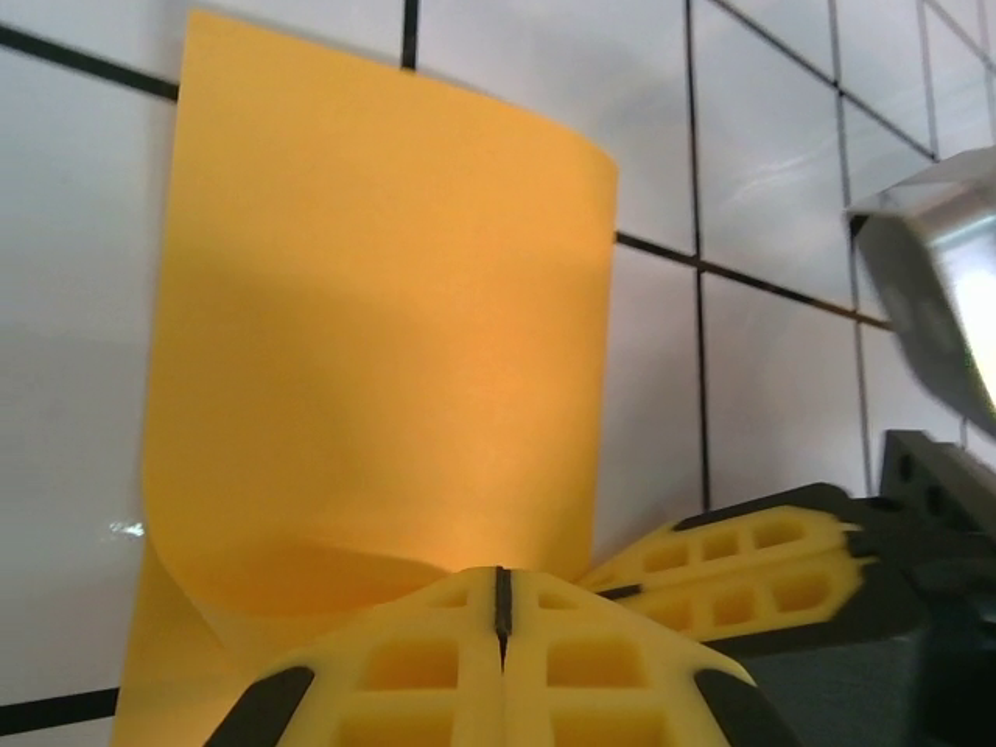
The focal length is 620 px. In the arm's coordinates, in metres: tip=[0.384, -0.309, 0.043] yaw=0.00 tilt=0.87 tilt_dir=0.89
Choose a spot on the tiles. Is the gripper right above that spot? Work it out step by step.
Tiles: pixel (651, 350)
Going straight down, the gripper lands at: (400, 575)
Error right in the picture ≈ 0.075 m
Error up in the picture ≈ 0.055 m
Picture right, in the arm's axes = (cos(yaw), sin(yaw)) = (cos(0.00), sin(0.00)) = (1.000, 0.000)
Picture up, in the arm's axes = (-sin(yaw), cos(yaw)) = (0.000, 1.000)
Move = error right × picture right + error up × picture up = 0.075 × (1.000, 0.000) + 0.055 × (0.000, 1.000) = (0.075, 0.055) m
Target = tip + move = (0.384, -0.309) + (0.075, 0.055) = (0.459, -0.254) m
Distance to move = √(0.075² + 0.055²) = 0.093 m
Lined up (within 0.02 m)? 0.093 ≥ 0.02, so no
